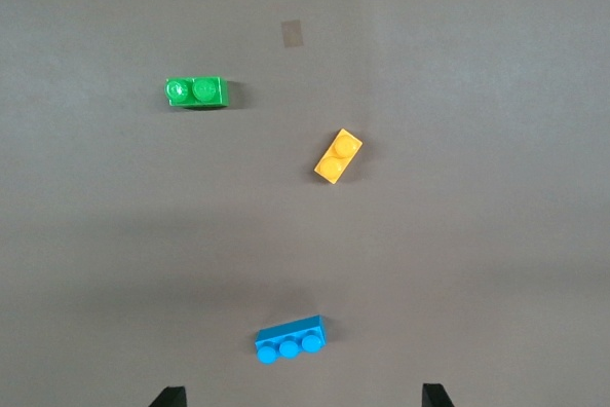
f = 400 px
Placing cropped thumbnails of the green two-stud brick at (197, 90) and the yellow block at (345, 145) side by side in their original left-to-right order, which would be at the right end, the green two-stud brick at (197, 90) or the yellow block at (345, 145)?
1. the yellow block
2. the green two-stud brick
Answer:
1
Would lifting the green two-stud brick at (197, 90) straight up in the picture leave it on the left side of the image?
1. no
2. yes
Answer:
2
